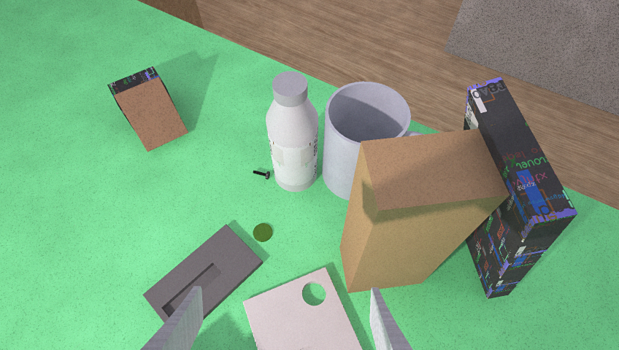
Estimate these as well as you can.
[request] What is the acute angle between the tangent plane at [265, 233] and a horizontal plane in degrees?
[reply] 0°
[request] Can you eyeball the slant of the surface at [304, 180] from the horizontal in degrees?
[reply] 90°
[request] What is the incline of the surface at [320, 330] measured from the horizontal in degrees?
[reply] 0°
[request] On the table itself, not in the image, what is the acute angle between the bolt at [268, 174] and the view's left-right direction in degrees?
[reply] 17°
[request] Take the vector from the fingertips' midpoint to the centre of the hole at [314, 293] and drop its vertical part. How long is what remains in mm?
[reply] 53mm
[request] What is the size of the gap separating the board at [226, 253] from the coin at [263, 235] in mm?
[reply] 12mm
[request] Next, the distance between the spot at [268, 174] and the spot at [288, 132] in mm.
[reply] 105mm
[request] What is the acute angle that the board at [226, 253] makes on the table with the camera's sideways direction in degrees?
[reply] 46°
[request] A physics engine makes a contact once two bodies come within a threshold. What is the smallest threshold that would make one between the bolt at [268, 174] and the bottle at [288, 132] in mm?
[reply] 5mm
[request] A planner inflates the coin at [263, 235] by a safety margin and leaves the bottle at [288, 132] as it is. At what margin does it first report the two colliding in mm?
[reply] 47mm
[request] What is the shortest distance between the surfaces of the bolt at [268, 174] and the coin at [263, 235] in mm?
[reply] 54mm
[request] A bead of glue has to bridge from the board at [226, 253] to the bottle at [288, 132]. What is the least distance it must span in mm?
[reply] 75mm
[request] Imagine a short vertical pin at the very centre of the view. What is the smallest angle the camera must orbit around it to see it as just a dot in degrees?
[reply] 31°
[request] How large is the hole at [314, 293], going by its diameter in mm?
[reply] 24mm
